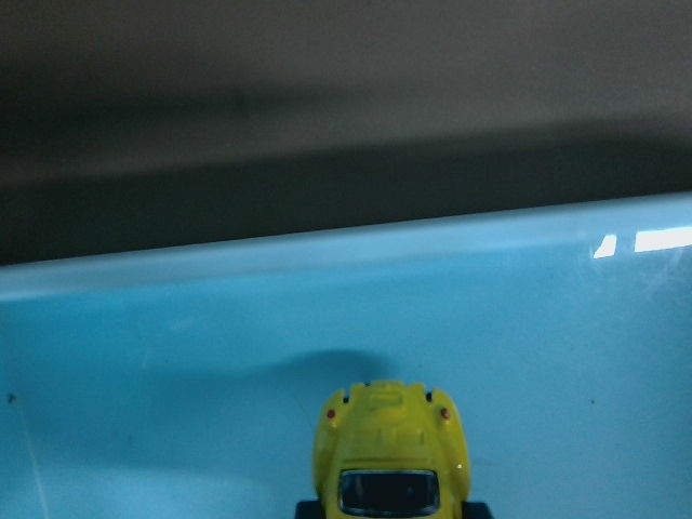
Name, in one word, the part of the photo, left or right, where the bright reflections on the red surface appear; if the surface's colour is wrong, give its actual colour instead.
Blue

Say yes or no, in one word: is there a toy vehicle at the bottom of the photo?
Yes

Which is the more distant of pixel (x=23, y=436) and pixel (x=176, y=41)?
pixel (x=23, y=436)

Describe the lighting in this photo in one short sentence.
The lighting is dim, with a bright reflection near the right edge.

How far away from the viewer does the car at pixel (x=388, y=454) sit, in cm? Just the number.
12.4

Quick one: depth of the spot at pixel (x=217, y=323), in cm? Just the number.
17.9

